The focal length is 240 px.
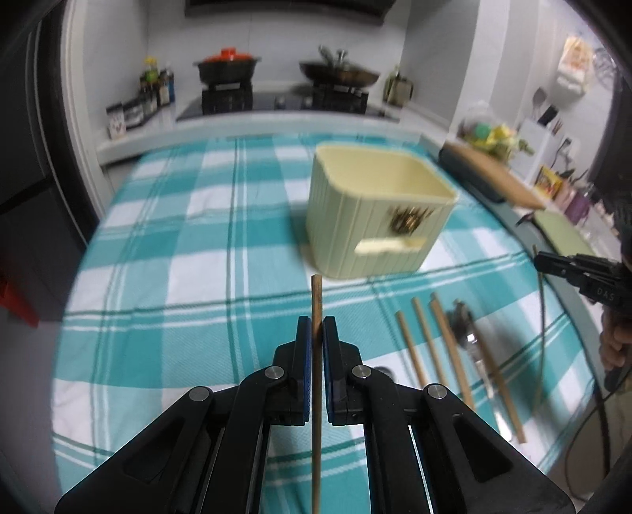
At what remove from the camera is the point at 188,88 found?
0.806 metres

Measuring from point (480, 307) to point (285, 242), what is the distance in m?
0.302

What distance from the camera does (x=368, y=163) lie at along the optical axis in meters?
0.317

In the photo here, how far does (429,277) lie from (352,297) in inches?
4.93

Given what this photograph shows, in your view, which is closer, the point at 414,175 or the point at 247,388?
the point at 247,388

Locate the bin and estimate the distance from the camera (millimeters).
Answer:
(379, 210), 226 millimeters

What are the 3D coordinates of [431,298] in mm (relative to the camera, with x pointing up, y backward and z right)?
(-49, -297, 157)

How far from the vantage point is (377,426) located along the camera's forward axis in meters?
0.055

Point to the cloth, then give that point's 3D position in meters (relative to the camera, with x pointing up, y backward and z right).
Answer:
(190, 245), at (0.022, -0.310, -0.173)

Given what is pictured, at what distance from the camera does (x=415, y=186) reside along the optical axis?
0.321 metres

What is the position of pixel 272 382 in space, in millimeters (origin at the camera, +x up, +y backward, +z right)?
(-41, -75, -14)

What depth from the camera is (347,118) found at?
645 millimetres

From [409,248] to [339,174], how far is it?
13.7 cm

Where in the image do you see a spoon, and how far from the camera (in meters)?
(468, 336), 0.245 meters

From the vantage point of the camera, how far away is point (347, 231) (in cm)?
24.3

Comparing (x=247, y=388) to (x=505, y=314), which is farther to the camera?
(x=505, y=314)

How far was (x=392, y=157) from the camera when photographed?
0.316 metres

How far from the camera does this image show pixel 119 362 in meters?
0.186

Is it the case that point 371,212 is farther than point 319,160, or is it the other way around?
point 319,160

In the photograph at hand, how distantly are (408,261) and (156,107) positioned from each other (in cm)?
101.2
